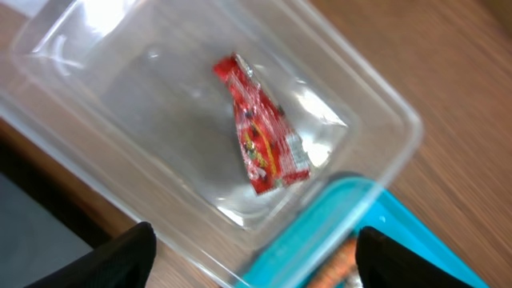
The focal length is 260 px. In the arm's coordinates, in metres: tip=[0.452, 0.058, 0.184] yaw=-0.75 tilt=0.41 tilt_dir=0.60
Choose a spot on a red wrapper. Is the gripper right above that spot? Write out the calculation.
Red wrapper: at (260, 127)
Going straight down, the gripper lands at: (238, 165)
Error right in the picture ≈ 0.018 m
Error up in the picture ≈ 0.040 m
Picture right, in the arm's axes = (cos(yaw), sin(yaw)) = (cos(-0.75), sin(-0.75)) = (0.732, -0.682)
Picture up, in the arm's axes = (-sin(yaw), cos(yaw)) = (0.682, 0.732)
Move = error right × picture right + error up × picture up = 0.018 × (0.732, -0.682) + 0.040 × (0.682, 0.732) = (0.040, 0.017) m
Goal = tip + move = (0.452, 0.058) + (0.040, 0.017) = (0.492, 0.075) m
Length of the move = √(0.040² + 0.017²) = 0.043 m
Lined up (within 0.02 m)? 0.043 ≥ 0.02, so no
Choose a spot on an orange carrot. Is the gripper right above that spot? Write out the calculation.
Orange carrot: at (334, 271)
Going straight down, the gripper lands at: (238, 165)
Error right in the picture ≈ 0.101 m
Error up in the picture ≈ -0.111 m
Picture right, in the arm's axes = (cos(yaw), sin(yaw)) = (cos(-0.75), sin(-0.75)) = (0.732, -0.682)
Picture up, in the arm's axes = (-sin(yaw), cos(yaw)) = (0.682, 0.732)
Move = error right × picture right + error up × picture up = 0.101 × (0.732, -0.682) + (-0.111) × (0.682, 0.732) = (-0.002, -0.150) m
Goal = tip + move = (0.452, 0.058) + (-0.002, -0.150) = (0.450, -0.092) m
Length of the move = √((-0.002)² + (-0.150)²) = 0.150 m
Lined up (within 0.02 m)? 0.150 ≥ 0.02, so no
